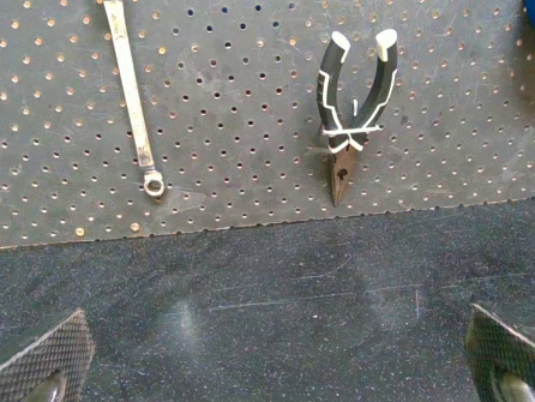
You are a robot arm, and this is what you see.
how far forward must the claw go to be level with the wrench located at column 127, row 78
233 millimetres
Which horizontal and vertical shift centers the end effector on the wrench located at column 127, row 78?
125 millimetres left and 14 millimetres up
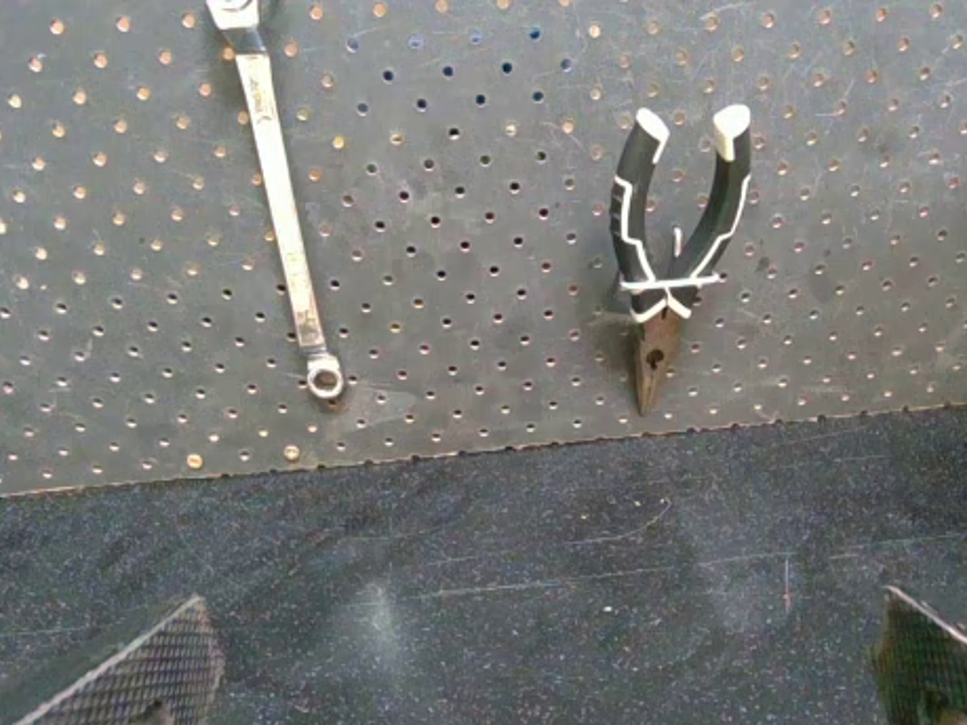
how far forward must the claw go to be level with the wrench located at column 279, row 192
233 millimetres
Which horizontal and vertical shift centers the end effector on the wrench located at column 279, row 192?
126 millimetres left and 13 millimetres up
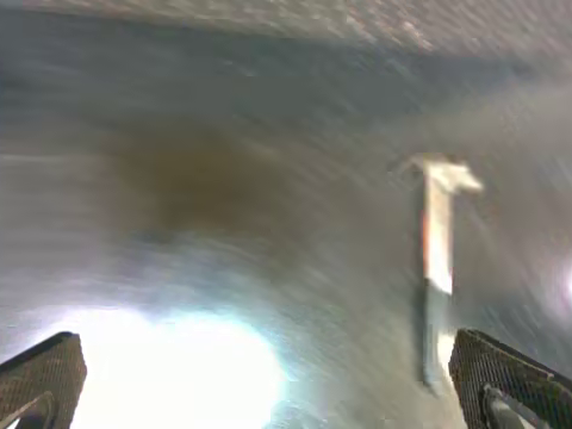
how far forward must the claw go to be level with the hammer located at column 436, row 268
190 millimetres
